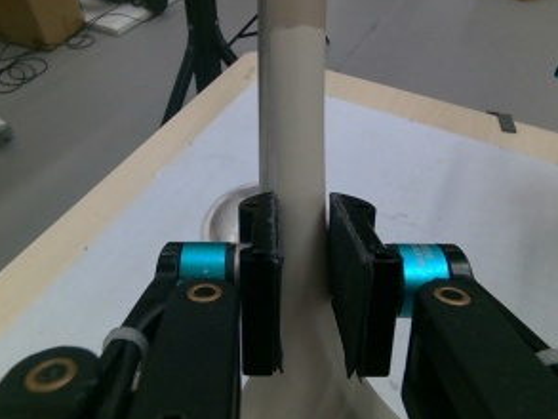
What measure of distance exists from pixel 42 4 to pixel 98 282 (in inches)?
77.40

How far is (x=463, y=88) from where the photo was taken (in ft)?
5.936

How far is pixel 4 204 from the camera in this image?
1304 millimetres

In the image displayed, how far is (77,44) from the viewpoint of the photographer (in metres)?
2.007

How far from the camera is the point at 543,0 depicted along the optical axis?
8.127 feet

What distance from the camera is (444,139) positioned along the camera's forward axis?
0.590m

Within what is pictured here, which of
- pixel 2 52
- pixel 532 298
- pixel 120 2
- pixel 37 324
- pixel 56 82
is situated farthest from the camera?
pixel 120 2

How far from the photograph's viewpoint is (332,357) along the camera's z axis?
99 millimetres

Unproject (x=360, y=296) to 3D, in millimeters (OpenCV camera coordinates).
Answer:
(15, 16, 79)

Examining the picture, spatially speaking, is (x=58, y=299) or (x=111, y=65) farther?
(x=111, y=65)

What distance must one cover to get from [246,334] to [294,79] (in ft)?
0.187

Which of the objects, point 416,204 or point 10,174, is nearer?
point 416,204

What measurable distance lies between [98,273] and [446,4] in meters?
2.609

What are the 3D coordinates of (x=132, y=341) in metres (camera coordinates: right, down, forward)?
(-0.023, 0.021, 0.064)

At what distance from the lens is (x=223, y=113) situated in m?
0.611

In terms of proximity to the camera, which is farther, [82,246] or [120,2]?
[120,2]

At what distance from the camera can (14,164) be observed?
4.687 feet

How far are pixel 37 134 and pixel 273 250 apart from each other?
5.783 ft

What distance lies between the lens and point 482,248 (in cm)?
46.4

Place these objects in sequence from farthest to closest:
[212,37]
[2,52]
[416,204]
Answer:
1. [2,52]
2. [212,37]
3. [416,204]

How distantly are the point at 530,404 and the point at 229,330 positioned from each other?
39 mm

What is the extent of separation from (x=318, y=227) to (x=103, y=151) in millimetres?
1554

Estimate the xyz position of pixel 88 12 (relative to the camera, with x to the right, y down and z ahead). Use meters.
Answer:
(-1.013, -1.049, 2.131)
